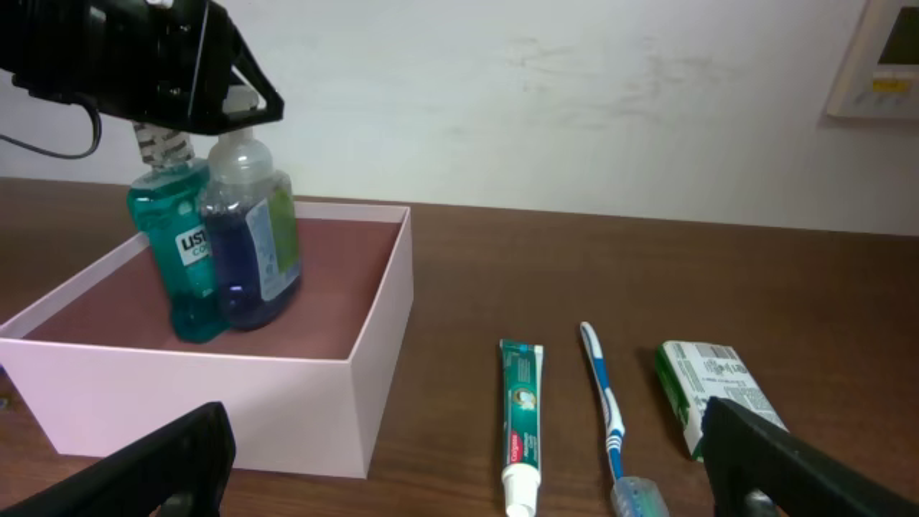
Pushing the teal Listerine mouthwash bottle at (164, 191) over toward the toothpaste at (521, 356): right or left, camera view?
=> right
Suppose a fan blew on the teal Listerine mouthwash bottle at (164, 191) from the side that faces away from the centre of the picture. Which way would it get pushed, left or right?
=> right
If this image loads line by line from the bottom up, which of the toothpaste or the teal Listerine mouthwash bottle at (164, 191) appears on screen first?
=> the toothpaste
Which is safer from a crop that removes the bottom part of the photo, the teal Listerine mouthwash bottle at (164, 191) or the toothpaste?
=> the teal Listerine mouthwash bottle
